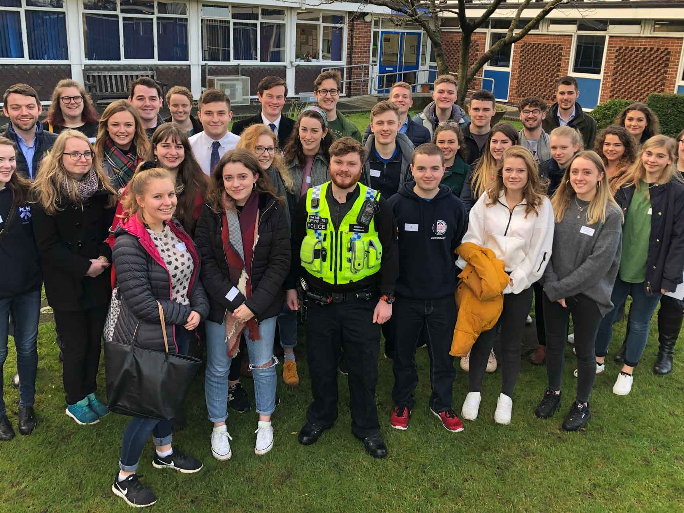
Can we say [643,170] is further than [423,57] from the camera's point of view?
No

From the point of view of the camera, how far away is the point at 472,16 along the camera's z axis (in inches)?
871

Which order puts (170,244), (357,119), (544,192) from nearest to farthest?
(170,244)
(544,192)
(357,119)

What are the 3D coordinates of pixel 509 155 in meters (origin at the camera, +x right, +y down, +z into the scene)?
(1.16, -0.70, 3.92)

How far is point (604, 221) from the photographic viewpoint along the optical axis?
390 cm

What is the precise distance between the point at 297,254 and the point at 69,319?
1.57 m

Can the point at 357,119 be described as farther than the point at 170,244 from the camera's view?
Yes

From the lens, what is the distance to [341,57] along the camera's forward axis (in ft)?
70.7

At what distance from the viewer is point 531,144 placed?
529cm

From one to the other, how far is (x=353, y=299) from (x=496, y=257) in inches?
43.4

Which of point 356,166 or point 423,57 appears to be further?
point 423,57

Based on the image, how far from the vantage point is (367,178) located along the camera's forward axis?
451 cm

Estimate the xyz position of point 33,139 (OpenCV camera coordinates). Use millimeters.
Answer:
(-2504, -951, 4597)

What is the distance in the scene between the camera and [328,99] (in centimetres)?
531

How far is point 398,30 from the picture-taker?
935 inches

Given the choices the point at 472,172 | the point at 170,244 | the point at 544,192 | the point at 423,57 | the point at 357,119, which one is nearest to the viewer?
the point at 170,244

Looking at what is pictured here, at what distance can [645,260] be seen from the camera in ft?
14.3

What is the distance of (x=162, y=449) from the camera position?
3.61m

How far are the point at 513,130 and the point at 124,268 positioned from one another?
3.19 meters

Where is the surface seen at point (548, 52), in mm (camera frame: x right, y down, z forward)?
(7589, -7507, 20691)

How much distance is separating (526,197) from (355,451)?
2.12 meters

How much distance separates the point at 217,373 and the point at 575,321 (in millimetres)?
2561

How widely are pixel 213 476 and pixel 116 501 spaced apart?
1.88ft
